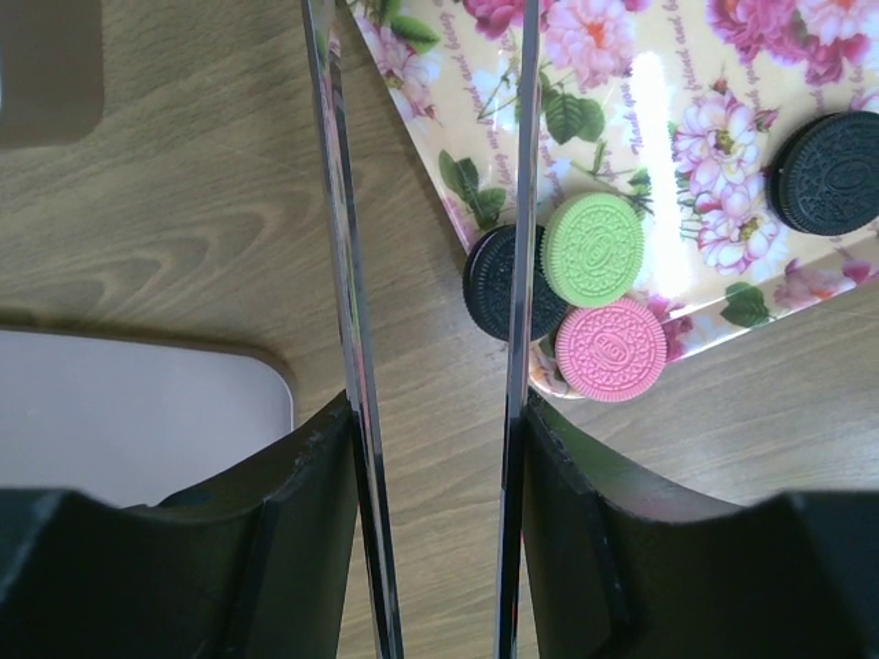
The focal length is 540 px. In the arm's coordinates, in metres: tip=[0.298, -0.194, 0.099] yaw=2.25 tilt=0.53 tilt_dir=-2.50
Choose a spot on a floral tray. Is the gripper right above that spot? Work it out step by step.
Floral tray: pixel (673, 99)
Going straight down, the gripper lands at: (435, 303)
Gap right in the image ~ 0.091 m
Gap up in the image ~ 0.081 m
Image right, in the arm's axes = (cos(yaw), sin(yaw)) = (cos(2.25), sin(2.25)) = (-0.628, 0.778)
Image up, in the arm's axes = (-sin(yaw), cos(yaw)) = (-0.778, -0.628)
Move = gap right * image right + gap up * image up = 0.091 * (-0.628, 0.778) + 0.081 * (-0.778, -0.628) = (-0.120, 0.020) m
Target = tip + move = (0.298, -0.194) + (-0.120, 0.020) = (0.178, -0.174) m
Length of the move = sqrt((-0.120)**2 + 0.020**2) = 0.122 m
Lined up (within 0.02 m)? 0.122 >= 0.02, so no
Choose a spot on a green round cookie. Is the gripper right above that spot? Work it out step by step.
Green round cookie: pixel (594, 240)
Going straight down, the gripper lands at: (435, 303)
Gap right in the image ~ 0.061 m
Gap up in the image ~ 0.031 m
Image right, in the arm's axes = (cos(yaw), sin(yaw)) = (cos(2.25), sin(2.25)) = (-0.628, 0.778)
Image up, in the arm's axes = (-sin(yaw), cos(yaw)) = (-0.778, -0.628)
Move = gap right * image right + gap up * image up = 0.061 * (-0.628, 0.778) + 0.031 * (-0.778, -0.628) = (-0.062, 0.028) m
Target = tip + move = (0.298, -0.194) + (-0.062, 0.028) = (0.236, -0.166) m
Length of the move = sqrt((-0.062)**2 + 0.028**2) = 0.068 m
Lined up (within 0.02 m)? 0.068 >= 0.02, so no
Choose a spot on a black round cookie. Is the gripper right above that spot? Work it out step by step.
Black round cookie: pixel (826, 195)
Going straight down, the gripper lands at: (435, 303)
Gap right in the image ~ 0.149 m
Gap up in the image ~ 0.046 m
Image right, in the arm's axes = (cos(yaw), sin(yaw)) = (cos(2.25), sin(2.25)) = (-0.628, 0.778)
Image up, in the arm's axes = (-sin(yaw), cos(yaw)) = (-0.778, -0.628)
Move = gap right * image right + gap up * image up = 0.149 * (-0.628, 0.778) + 0.046 * (-0.778, -0.628) = (-0.129, 0.087) m
Target = tip + move = (0.298, -0.194) + (-0.129, 0.087) = (0.169, -0.107) m
Length of the move = sqrt((-0.129)**2 + 0.087**2) = 0.156 m
Lined up (within 0.02 m)? 0.156 >= 0.02, so no
